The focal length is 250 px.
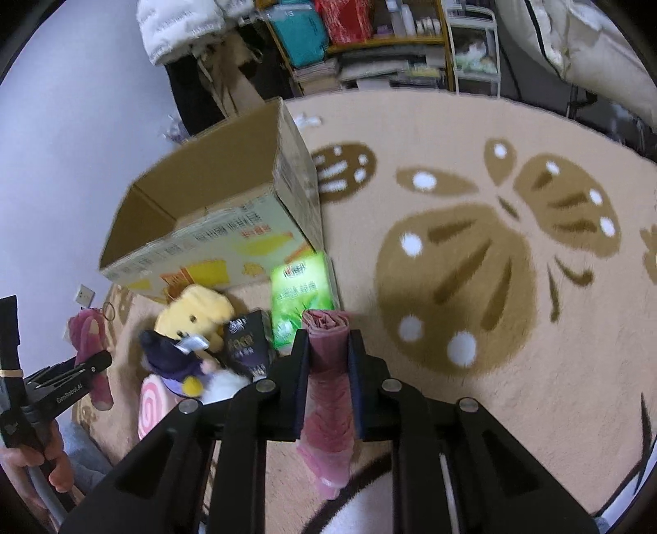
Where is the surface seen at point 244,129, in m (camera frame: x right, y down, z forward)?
(-0.090, -0.155, 0.232)

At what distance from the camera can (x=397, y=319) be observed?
19.8 cm

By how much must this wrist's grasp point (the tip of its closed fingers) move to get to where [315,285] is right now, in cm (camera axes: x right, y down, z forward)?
(-1.1, -2.6, 7.1)

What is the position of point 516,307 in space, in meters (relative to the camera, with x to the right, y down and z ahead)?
(0.156, 0.028, 0.166)

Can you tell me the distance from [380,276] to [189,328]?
0.183m

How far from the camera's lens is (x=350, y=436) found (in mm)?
105

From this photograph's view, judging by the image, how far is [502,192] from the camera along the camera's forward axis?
0.213 metres

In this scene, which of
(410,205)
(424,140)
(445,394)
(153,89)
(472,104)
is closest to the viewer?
(445,394)

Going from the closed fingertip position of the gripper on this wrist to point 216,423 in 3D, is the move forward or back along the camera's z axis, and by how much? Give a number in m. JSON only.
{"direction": "back", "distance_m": 0.069}

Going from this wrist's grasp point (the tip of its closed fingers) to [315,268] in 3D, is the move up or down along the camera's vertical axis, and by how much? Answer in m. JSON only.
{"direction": "up", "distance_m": 0.040}

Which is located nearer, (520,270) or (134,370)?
(520,270)

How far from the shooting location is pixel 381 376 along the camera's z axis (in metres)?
0.082

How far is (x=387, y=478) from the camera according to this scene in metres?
0.139

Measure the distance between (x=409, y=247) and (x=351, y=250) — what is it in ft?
0.179

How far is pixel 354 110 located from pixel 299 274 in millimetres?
329

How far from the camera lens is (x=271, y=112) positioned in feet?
0.717

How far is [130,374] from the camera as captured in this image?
251 millimetres

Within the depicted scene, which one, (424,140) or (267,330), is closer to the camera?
(267,330)

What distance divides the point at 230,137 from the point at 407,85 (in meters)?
0.978

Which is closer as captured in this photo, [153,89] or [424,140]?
[424,140]

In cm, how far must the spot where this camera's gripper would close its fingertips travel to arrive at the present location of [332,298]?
6.8

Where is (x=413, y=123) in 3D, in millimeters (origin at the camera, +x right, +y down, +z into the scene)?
(126, -220, 310)

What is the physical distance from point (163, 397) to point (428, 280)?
258 mm

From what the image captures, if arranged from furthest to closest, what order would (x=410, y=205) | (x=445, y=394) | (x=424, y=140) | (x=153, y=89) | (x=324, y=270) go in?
(x=153, y=89) > (x=424, y=140) > (x=410, y=205) > (x=324, y=270) > (x=445, y=394)

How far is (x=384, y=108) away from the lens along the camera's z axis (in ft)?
1.156

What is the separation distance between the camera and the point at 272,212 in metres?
0.162

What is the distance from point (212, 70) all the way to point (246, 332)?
1.128 m
